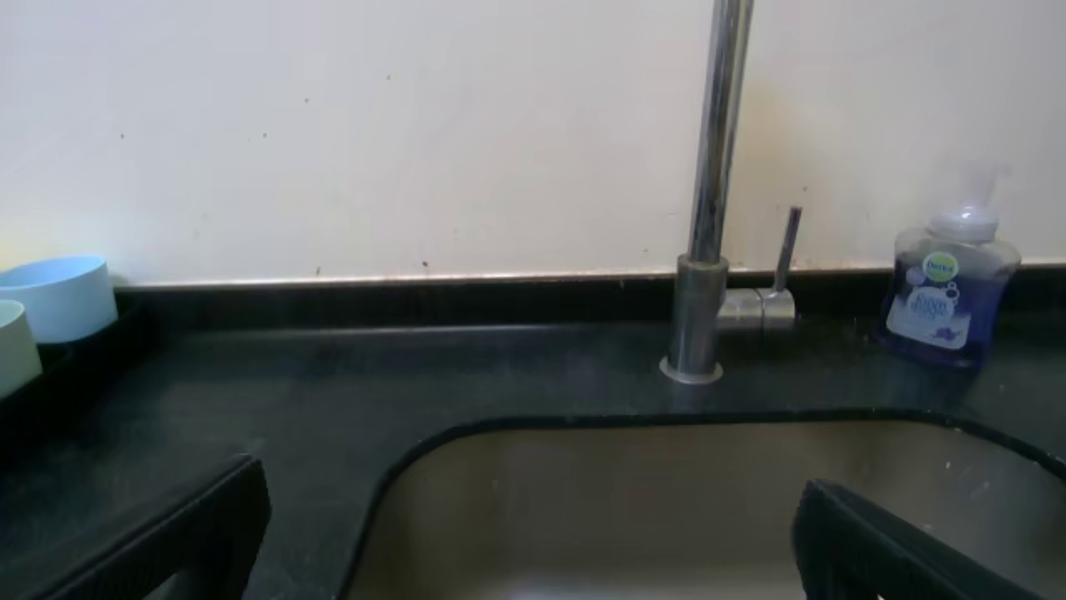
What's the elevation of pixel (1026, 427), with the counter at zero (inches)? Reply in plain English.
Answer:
It's 0 inches up.
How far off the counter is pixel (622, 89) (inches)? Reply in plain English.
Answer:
Its height is 8 inches.
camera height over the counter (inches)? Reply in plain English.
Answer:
The camera is at 9 inches.
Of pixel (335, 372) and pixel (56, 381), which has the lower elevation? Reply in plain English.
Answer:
It's pixel (335, 372).
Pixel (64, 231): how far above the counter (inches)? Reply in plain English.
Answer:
Its height is 4 inches.
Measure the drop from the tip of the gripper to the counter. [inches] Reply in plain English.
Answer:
The tips are 7 inches up.
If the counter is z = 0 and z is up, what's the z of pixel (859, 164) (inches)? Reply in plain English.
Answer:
Its height is 5 inches.
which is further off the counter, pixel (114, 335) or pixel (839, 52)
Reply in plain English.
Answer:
It's pixel (839, 52).
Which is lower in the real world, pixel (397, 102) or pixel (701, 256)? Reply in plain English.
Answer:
It's pixel (701, 256).
